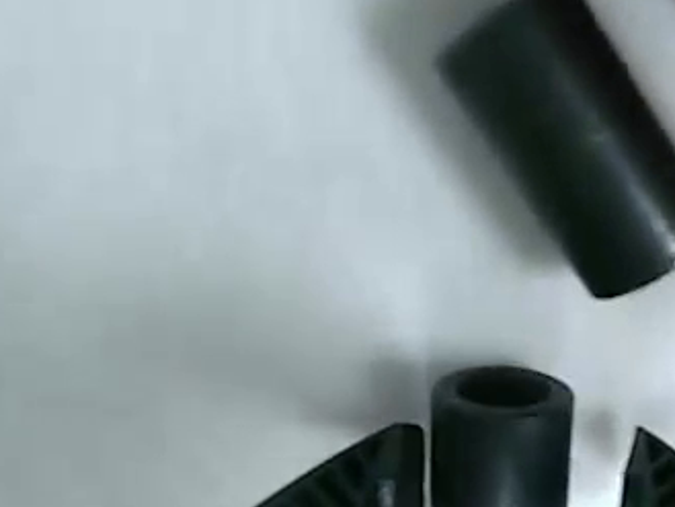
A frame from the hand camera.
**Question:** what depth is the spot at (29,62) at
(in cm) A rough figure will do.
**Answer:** 12

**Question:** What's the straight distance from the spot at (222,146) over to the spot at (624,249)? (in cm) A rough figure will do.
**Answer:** 5

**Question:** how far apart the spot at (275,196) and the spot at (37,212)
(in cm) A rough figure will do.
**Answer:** 3

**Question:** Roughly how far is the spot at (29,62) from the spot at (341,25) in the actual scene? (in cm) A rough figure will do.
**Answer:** 4

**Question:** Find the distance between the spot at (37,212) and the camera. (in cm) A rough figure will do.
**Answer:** 12

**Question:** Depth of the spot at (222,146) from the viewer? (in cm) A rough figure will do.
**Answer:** 11

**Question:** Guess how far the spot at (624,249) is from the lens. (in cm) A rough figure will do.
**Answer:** 10

